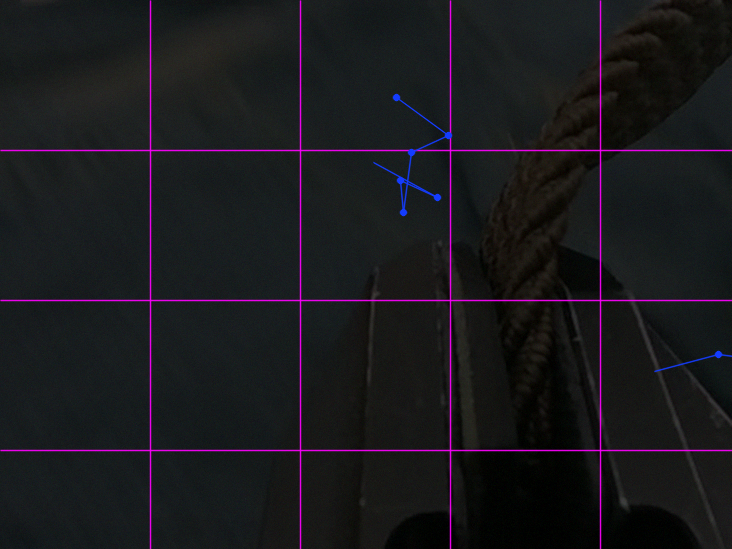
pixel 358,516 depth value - 59 millimeters
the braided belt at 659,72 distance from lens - 76 millimeters
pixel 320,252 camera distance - 228 millimeters
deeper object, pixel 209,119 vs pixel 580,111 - pixel 209,119
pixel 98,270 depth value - 232 millimeters
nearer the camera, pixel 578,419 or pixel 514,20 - pixel 578,419
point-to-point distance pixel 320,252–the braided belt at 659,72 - 159 millimeters
